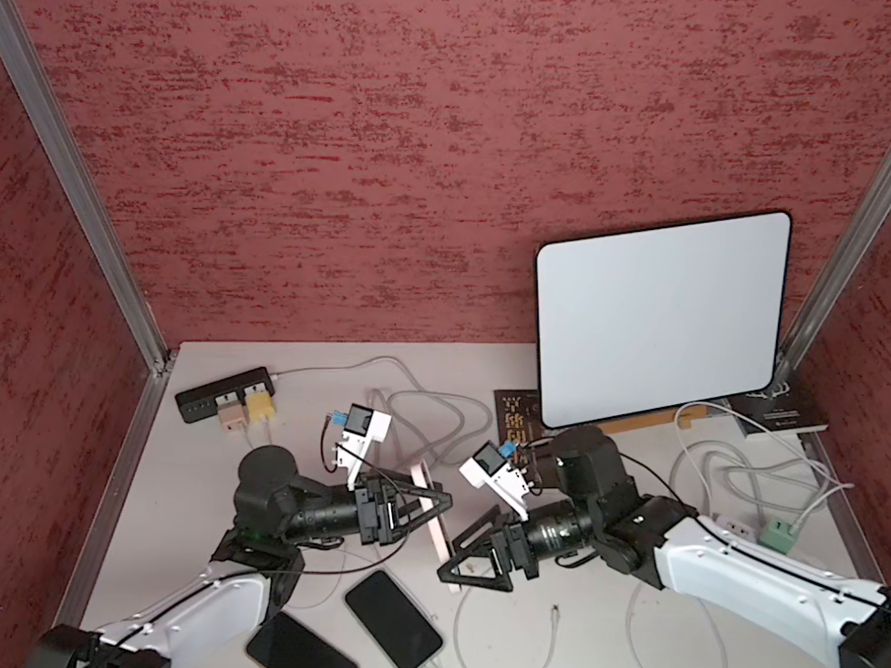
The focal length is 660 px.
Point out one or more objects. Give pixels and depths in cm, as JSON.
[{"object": "green-cased phone", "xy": [395, 621], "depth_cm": 89.9}]
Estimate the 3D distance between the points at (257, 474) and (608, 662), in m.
0.534
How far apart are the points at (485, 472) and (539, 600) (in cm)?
30.2
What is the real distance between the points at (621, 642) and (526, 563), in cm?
29.9
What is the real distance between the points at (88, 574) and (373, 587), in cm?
44.3
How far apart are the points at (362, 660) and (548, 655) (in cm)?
24.8
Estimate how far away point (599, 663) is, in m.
0.873
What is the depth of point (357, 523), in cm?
68.8
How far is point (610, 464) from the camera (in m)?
0.664
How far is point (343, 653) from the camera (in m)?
0.878
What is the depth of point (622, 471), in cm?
67.2
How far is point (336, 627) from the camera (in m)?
0.904
